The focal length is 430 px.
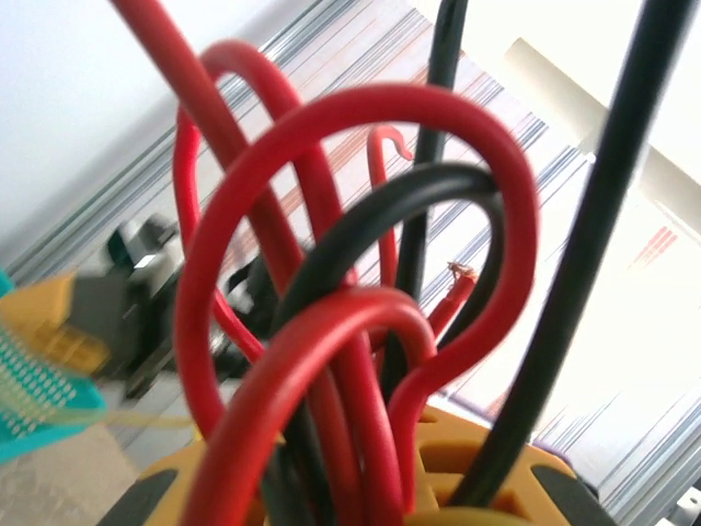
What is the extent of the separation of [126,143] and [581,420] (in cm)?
98.1

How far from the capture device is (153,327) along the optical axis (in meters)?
0.275

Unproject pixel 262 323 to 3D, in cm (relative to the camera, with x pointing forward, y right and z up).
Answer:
(33.4, -6.5, -5.0)

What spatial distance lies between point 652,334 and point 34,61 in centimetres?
106.7

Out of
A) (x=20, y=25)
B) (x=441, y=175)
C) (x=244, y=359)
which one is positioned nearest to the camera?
(x=441, y=175)

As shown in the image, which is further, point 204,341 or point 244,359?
point 244,359

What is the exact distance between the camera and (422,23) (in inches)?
33.26

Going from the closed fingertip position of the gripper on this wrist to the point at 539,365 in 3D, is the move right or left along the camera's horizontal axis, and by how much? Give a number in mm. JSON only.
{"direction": "right", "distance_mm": 25}

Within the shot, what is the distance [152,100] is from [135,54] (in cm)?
11.4

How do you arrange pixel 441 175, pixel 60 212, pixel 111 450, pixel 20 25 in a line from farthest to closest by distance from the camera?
pixel 60 212
pixel 111 450
pixel 20 25
pixel 441 175

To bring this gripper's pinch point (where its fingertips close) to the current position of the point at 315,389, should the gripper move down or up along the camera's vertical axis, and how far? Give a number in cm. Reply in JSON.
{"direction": "up", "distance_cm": 1.7}

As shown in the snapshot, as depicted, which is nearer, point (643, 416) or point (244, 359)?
point (244, 359)

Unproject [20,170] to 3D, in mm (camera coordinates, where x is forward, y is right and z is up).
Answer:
(700, -540, 149)

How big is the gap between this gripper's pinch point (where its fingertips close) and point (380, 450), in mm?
36

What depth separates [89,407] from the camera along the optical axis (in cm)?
52.6

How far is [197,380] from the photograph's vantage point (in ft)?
0.207

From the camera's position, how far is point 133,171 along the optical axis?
0.807 m

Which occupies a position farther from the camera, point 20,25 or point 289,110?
point 20,25

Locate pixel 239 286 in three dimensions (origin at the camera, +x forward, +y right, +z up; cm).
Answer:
(35.5, -8.9, -2.2)

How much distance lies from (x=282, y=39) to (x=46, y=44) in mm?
421

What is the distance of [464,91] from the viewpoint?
834 mm

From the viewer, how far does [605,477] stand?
0.717 m

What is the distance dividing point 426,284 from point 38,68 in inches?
26.73

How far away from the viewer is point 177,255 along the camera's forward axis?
0.334 metres

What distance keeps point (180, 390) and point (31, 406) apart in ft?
0.844

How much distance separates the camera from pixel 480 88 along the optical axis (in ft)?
2.737

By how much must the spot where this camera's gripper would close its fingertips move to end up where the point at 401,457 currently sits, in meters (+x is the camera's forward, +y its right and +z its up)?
(-0.030, 0.007, 0.005)
